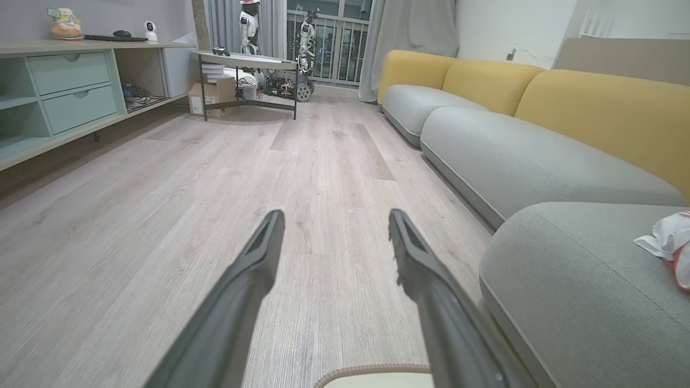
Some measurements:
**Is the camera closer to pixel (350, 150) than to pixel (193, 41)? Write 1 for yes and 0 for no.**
1

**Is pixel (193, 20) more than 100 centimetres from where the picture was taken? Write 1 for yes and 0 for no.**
1

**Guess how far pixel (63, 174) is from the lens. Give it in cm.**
Close to 109 centimetres.

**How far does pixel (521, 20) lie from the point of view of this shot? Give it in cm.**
It's roughly 213 centimetres from the lens.

